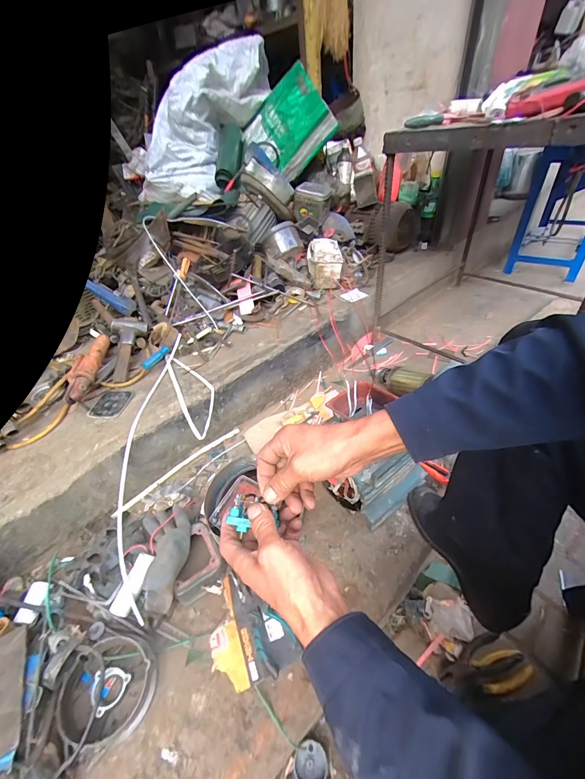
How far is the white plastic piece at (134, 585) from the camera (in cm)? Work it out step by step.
Opposite edges: (149, 554), (116, 616)
True size ≈ 12.6 cm
Apparent size = √((149 - 116)² + (616 - 554)²) = 70 px
Focal length ≈ 320 px
Distance from the camera = focal length × true size / apparent size = 320 × 12.6 / 70 = 57.6 cm
